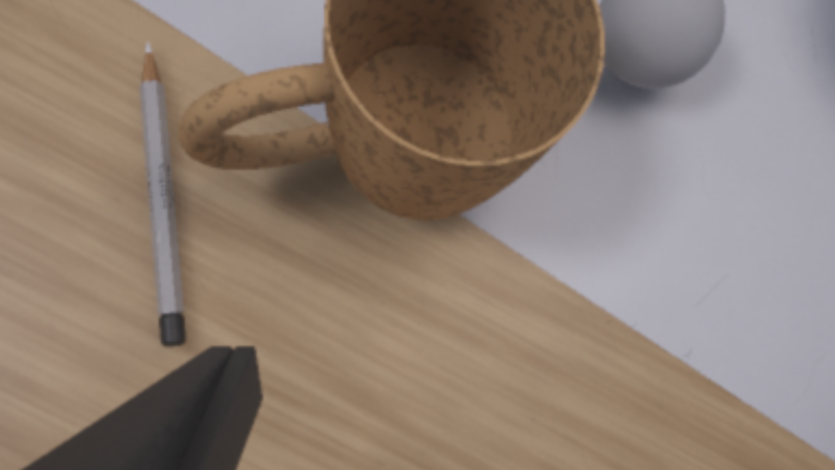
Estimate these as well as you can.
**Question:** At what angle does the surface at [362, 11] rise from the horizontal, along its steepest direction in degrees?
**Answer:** 87°.

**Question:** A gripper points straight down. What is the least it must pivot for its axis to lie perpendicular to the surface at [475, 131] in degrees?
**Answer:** 0°.

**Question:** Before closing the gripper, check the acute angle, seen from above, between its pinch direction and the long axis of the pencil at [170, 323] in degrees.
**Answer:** 83°.

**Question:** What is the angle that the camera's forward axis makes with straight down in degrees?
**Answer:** 15°.

